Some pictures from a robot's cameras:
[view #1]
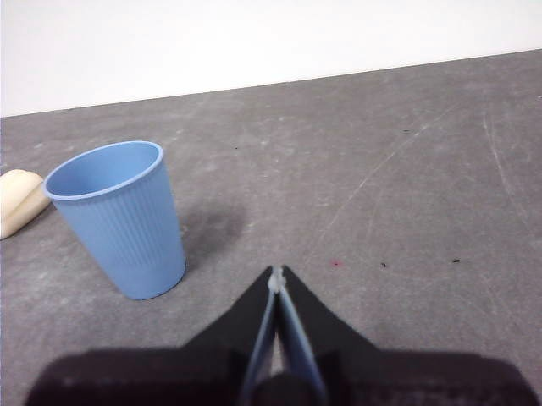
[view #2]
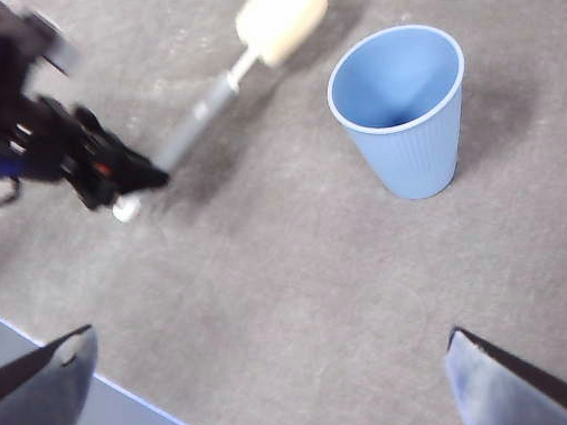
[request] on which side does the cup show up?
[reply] right
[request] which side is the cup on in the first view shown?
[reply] left
